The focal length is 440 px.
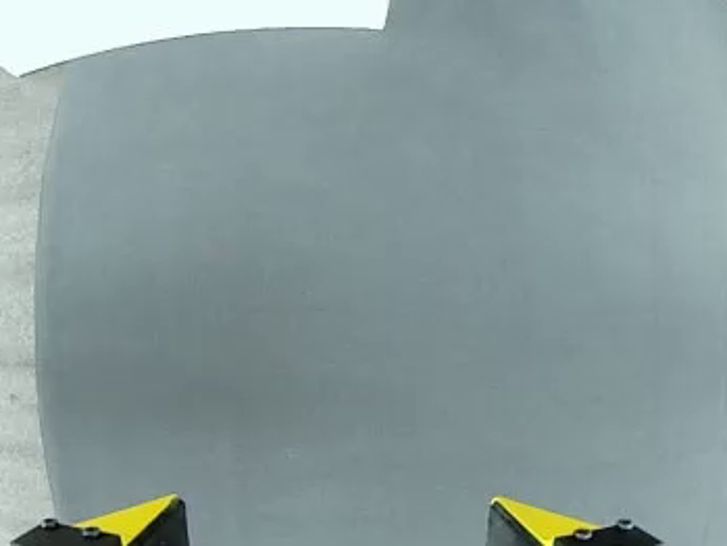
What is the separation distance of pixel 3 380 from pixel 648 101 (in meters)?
0.68

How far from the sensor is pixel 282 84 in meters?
0.34

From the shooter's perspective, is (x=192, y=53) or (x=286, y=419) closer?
(x=286, y=419)

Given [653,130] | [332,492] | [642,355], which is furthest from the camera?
[653,130]

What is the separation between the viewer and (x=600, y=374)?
319 millimetres

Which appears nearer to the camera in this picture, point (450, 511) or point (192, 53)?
point (450, 511)

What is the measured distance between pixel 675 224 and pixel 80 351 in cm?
54.1

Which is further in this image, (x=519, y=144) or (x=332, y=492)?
(x=519, y=144)

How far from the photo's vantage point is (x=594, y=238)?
1.104ft

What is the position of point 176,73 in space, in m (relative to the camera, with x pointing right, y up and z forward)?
(-0.158, 0.183, 0.338)

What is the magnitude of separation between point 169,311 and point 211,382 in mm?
62

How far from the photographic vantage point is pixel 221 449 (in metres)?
0.29

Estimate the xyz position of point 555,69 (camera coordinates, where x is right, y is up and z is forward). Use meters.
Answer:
(0.181, 0.200, 0.362)

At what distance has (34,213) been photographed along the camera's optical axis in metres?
0.31

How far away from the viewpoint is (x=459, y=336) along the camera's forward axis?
12.46 inches

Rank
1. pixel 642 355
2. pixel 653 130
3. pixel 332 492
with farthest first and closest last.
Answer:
1. pixel 653 130
2. pixel 642 355
3. pixel 332 492

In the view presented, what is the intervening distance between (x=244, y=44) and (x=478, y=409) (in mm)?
359

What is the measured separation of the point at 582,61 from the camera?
0.37 m

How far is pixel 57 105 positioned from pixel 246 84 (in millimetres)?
194

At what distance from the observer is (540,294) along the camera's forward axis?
0.33m

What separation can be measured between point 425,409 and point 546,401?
0.324 feet

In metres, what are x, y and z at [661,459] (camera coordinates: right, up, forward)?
(0.279, -0.154, 0.311)

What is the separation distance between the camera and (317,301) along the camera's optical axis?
0.31 m
